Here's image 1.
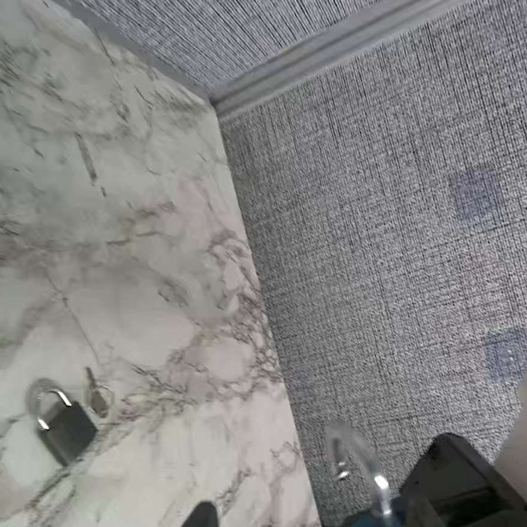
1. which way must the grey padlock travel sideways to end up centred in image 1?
Right.
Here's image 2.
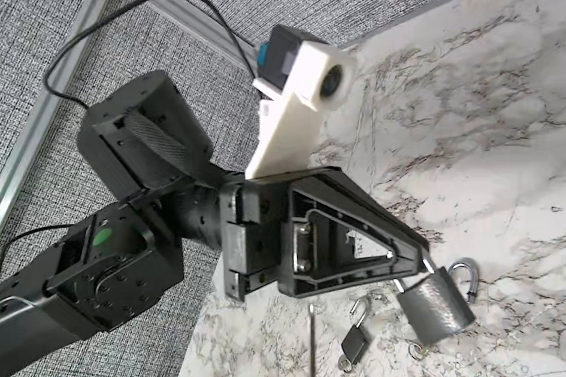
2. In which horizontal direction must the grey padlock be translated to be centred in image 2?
Left.
